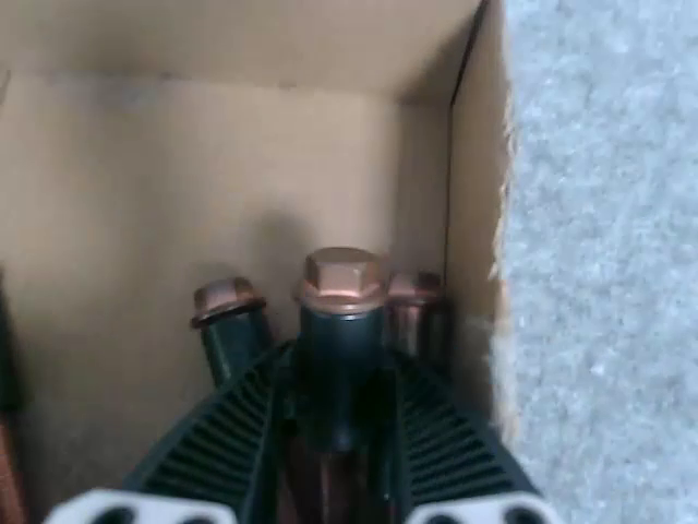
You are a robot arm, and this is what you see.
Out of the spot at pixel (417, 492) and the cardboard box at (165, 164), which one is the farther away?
The cardboard box at (165, 164) sits farther back.

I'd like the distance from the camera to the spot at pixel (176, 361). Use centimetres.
It's about 14.5 centimeters away.

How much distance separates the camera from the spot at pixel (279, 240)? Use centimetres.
I'd estimate 15.5 centimeters.

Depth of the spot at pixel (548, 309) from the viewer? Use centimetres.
Roughly 15.0 centimeters.

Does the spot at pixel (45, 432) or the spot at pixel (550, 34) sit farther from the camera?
The spot at pixel (550, 34) is more distant.

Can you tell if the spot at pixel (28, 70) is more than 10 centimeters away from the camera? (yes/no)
Yes

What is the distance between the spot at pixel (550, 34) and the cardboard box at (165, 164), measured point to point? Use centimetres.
It's about 14.3 centimeters.

